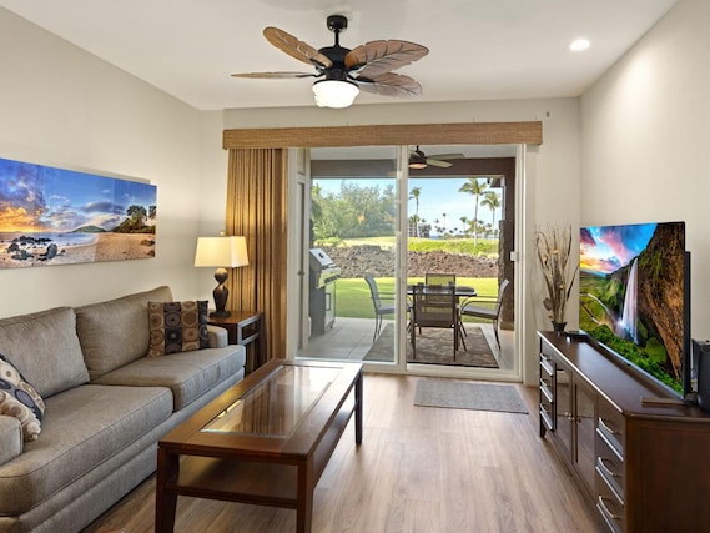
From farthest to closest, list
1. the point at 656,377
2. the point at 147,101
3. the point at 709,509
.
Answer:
the point at 147,101, the point at 656,377, the point at 709,509

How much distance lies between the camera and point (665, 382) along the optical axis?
2059 millimetres

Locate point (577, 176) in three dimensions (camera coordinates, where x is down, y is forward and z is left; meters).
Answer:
(-0.83, 4.33, -2.04)

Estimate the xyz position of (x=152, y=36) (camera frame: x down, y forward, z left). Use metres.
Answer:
(-1.53, 3.05, 1.35)

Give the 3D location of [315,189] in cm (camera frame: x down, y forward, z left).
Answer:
(-83, 496, 43)

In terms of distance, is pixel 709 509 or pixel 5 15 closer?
pixel 709 509

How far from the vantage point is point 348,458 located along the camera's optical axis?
2.87 m

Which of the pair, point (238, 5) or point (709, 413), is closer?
point (709, 413)

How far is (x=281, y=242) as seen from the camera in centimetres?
470

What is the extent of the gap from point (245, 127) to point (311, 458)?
377 cm

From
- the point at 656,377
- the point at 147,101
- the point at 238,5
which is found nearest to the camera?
the point at 656,377

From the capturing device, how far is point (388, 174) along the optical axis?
478 cm

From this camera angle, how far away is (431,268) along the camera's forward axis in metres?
6.67

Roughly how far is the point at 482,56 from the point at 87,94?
2.86m

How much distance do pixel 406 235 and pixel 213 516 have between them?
3179 mm

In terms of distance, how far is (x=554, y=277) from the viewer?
152 inches

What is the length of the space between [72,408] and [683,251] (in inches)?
115

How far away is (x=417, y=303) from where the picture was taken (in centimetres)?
535

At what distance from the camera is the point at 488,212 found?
694 cm

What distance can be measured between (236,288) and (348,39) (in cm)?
268

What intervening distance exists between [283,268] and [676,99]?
3.40 m

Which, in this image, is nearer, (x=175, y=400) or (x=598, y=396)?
(x=598, y=396)

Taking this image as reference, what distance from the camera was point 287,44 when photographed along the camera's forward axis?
225 cm
